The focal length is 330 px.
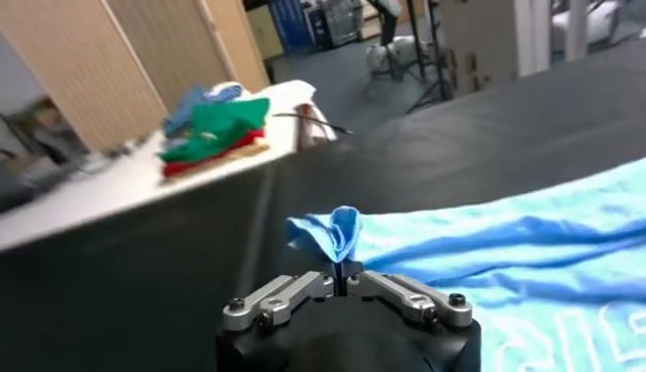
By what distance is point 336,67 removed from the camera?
4652 mm

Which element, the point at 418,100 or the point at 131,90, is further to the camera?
the point at 418,100

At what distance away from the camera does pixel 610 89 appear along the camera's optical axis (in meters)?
0.418

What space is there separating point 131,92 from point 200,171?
1.629 metres

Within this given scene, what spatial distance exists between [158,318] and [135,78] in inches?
77.91

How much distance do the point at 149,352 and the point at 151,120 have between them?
78.81 inches

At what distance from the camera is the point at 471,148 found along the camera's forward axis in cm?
42.2

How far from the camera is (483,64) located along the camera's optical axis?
4.800ft

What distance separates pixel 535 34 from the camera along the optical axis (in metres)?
1.140

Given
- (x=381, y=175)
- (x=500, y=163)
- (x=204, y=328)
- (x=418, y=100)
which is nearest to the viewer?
(x=204, y=328)

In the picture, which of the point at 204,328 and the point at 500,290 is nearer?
the point at 500,290

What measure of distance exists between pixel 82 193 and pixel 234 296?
78.2 centimetres

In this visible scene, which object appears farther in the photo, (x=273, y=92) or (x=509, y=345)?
(x=273, y=92)

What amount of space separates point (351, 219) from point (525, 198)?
0.537ft

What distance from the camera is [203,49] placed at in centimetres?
187.8

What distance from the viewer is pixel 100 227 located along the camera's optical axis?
2.107 ft

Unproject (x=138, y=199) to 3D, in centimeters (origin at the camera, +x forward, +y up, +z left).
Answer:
(69.3, -2.7, 38.9)

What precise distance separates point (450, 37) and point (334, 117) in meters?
1.468

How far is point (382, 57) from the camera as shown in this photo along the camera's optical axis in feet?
11.812

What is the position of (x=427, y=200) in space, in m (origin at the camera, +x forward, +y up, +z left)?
(0.371, -0.015, -0.116)

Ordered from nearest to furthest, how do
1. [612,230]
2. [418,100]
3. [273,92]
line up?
[612,230] → [273,92] → [418,100]

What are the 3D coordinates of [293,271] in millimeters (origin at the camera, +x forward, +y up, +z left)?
(355, -90, 33)

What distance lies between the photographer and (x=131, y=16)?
1797mm
